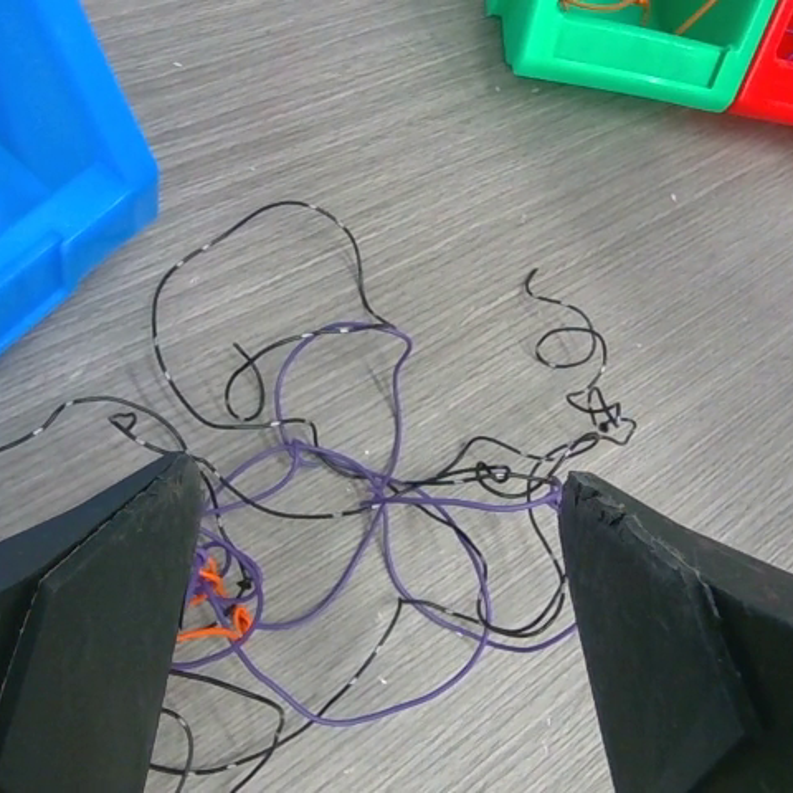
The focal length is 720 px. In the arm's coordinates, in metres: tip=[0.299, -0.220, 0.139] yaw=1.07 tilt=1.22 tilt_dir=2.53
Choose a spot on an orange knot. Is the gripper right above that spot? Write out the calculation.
Orange knot: pixel (242, 623)
Going straight down, the gripper lands at: (287, 554)
Offset right in the image ≈ -0.015 m
Offset up in the image ≈ -0.024 m
Image right, in the arm's axes = (cos(yaw), sin(yaw)) = (cos(1.07), sin(1.07)) = (0.480, 0.877)
Image up, in the arm's axes = (-sin(yaw), cos(yaw)) = (-0.877, 0.480)
Move = offset right × image right + offset up × image up = -0.015 × (0.480, 0.877) + (-0.024) × (-0.877, 0.480) = (0.014, -0.025) m
New position = tip + move = (0.299, -0.220) + (0.014, -0.025) = (0.313, -0.245) m
Distance to move = √(0.014² + (-0.025)²) = 0.029 m
Lined up (within 0.02 m)? 0.029 ≥ 0.02, so no
